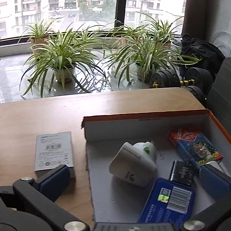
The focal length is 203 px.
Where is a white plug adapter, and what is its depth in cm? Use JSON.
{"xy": [131, 165], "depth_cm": 23.0}
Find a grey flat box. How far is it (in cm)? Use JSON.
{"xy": [53, 153], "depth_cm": 25.2}
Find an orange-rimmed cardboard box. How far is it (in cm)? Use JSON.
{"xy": [220, 138], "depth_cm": 30.0}
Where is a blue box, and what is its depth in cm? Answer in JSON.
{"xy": [166, 202], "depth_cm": 20.8}
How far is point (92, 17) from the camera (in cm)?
156.1
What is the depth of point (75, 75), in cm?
107.8
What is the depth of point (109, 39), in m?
1.52
